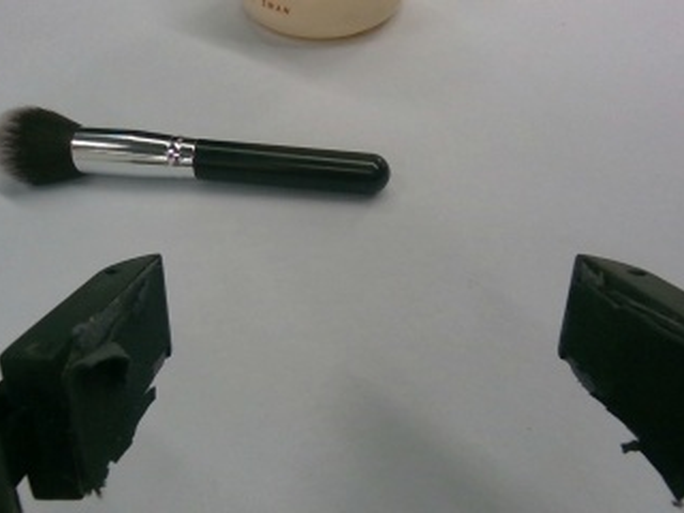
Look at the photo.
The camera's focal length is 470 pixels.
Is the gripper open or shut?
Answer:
The gripper is open, with its two fingers wide apart.
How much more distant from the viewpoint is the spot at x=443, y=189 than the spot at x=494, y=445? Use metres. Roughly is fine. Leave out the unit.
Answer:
0.06
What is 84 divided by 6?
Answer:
84 divided by 6 is 14.
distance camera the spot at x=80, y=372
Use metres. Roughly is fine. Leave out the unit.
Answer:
0.06
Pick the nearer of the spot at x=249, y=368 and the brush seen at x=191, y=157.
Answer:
spot at x=249, y=368
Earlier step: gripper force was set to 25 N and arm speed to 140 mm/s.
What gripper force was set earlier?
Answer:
25 N
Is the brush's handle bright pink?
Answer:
No, it's black.
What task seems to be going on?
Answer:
The gripper seems to be getting ready to pick up something from the white surface, perhaps the brush.
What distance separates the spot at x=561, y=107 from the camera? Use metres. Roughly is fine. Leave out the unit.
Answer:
0.23
